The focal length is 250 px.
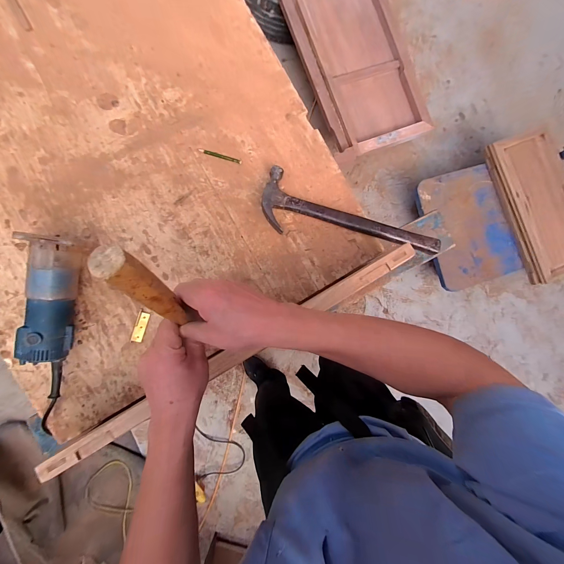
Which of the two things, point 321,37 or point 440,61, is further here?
point 440,61

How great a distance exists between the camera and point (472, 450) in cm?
22.7

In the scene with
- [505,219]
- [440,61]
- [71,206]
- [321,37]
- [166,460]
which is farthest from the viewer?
[440,61]

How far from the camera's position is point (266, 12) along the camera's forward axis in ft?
3.837

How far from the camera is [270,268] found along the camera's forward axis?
55.3 cm

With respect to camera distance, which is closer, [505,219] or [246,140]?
[246,140]

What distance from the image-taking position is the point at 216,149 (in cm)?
54.6

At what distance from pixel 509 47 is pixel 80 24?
1888 mm

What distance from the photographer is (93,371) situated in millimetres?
501

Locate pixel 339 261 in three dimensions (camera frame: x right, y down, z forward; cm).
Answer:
(12.8, -4.7, 56.6)

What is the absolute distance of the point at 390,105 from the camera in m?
1.174

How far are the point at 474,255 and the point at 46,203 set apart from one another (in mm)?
1588

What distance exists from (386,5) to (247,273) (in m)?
1.447

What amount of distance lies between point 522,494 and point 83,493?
1.567m

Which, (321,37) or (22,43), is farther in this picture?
(321,37)

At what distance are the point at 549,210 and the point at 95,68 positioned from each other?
1.786 meters

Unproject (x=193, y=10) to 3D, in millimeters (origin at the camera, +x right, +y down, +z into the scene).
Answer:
(-192, -590, 552)

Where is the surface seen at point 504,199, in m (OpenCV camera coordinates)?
(1.082, -0.401, 1.235)

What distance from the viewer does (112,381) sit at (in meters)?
0.505

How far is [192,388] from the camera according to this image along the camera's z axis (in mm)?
286

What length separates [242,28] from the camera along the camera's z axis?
0.558m

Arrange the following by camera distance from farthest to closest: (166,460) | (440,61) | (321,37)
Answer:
1. (440,61)
2. (321,37)
3. (166,460)

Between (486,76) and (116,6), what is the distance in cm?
176.8
